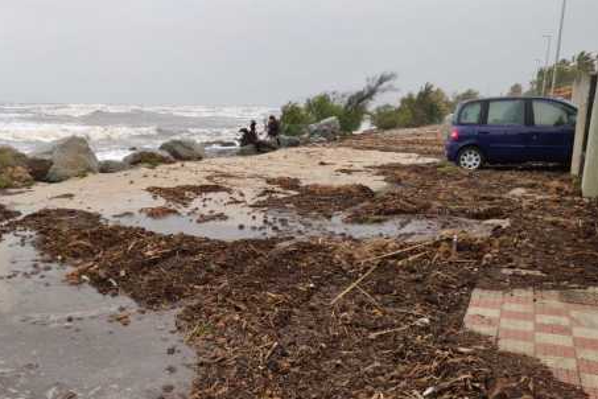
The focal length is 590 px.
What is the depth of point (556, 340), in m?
4.29
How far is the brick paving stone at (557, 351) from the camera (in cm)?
411.1
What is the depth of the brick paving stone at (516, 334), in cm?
438.3
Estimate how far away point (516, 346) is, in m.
4.18
